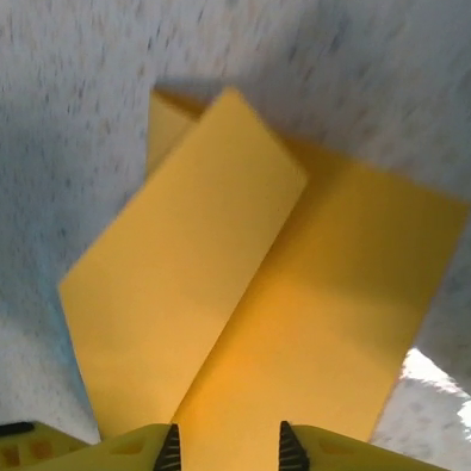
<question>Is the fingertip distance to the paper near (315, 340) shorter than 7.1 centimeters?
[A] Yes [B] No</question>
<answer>A</answer>
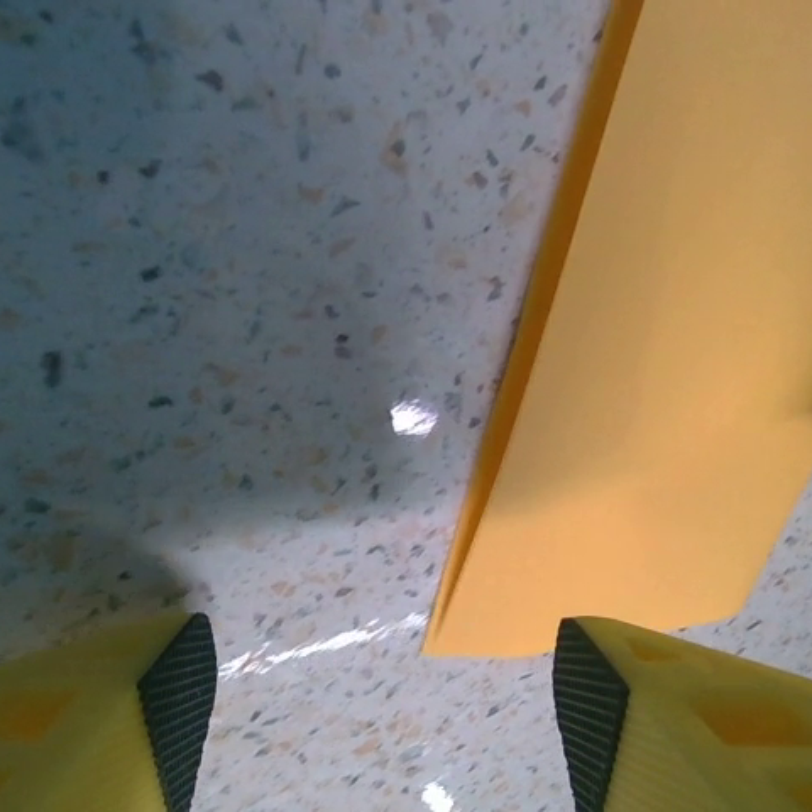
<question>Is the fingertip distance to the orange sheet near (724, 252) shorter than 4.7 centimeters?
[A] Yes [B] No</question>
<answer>B</answer>
